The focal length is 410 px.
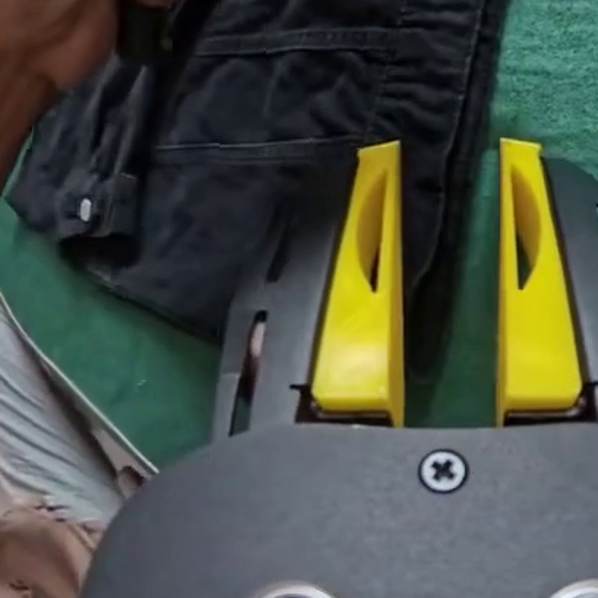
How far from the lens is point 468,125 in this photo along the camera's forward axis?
259mm

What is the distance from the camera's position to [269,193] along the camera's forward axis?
389 millimetres

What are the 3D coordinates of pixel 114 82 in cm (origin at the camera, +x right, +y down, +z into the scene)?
(-30.9, -29.8, 57.0)

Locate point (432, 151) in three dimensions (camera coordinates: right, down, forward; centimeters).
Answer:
(9.4, -10.6, 27.3)

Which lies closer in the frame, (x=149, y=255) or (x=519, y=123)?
(x=519, y=123)

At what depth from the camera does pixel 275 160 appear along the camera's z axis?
15.14 inches

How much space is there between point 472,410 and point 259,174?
28.4 cm

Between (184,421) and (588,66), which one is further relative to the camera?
(184,421)

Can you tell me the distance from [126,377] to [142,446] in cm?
9.0

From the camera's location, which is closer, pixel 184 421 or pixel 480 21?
pixel 480 21

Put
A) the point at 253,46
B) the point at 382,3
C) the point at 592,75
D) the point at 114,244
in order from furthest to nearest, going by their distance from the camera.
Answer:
the point at 114,244 → the point at 253,46 → the point at 382,3 → the point at 592,75

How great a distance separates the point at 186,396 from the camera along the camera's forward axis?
482 mm

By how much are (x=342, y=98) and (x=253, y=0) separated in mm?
214

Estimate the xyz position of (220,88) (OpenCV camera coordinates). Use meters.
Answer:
(-0.105, -0.233, 0.445)

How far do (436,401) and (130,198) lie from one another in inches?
17.91

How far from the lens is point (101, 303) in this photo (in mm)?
600

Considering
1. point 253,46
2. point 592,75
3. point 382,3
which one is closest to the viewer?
point 592,75

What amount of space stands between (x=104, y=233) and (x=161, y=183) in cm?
13.4

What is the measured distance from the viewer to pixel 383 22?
0.295 meters

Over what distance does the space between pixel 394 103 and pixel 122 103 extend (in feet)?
1.492

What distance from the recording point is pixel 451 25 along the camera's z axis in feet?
0.847

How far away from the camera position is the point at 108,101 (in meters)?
0.582

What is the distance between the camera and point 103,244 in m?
0.585
